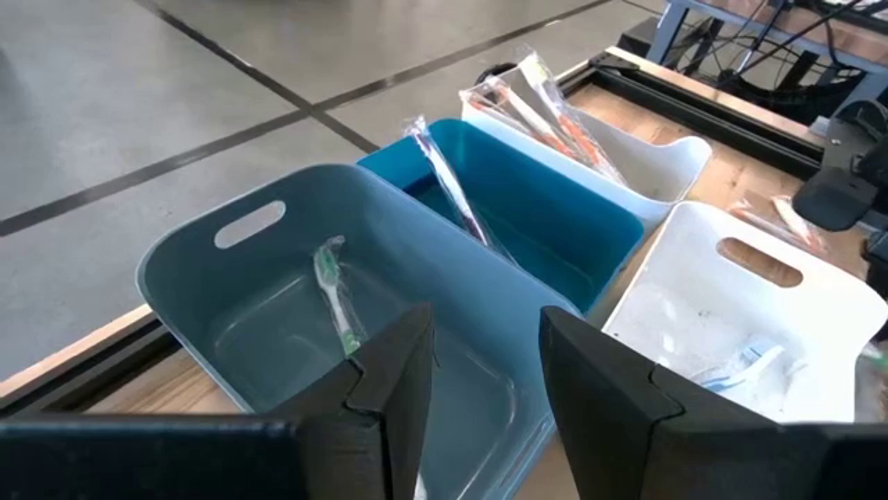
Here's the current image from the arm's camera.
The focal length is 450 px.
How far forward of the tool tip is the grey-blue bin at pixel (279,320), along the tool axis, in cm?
15.7 centimeters.

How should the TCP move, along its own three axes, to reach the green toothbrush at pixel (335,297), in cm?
8.4 centimeters left / 7.3 centimeters down / 17.1 centimeters forward.

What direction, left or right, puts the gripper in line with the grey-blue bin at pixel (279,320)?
Left.

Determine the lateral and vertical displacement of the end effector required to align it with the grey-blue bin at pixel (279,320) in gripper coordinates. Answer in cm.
11.7 centimeters left / 8.2 centimeters down.

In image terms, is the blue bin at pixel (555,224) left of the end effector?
No.

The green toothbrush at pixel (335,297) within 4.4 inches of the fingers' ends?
No.

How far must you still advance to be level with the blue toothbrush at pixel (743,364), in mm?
176 millimeters.

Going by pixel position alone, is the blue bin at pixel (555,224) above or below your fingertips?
Above.

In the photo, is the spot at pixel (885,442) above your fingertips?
No.

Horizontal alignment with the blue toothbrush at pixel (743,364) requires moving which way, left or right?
Right.

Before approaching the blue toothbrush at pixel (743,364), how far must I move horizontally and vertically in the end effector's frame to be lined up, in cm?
20.1 centimeters right / 12.8 centimeters down.

